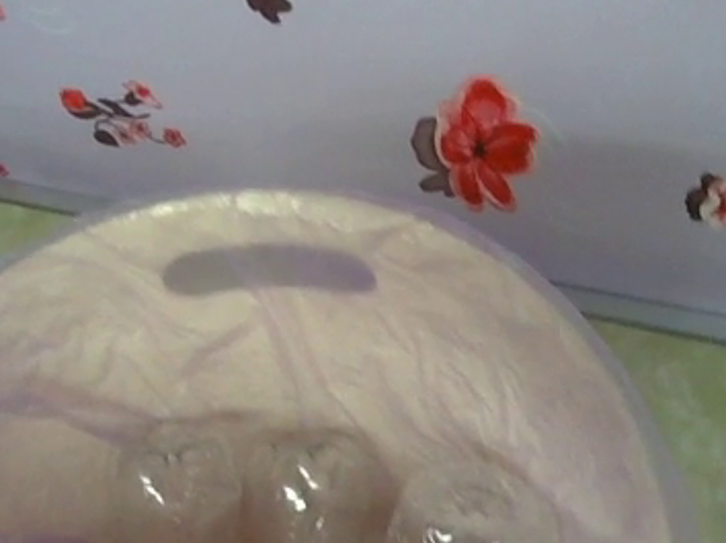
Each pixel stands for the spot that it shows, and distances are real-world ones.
line length the spot at pixel (x=671, y=310) to the spot at pixel (x=160, y=298): 42.0 cm
distance camera to the spot at pixel (x=160, y=298): 32.9 cm
depth reading for the spot at pixel (x=417, y=62): 52.9 cm
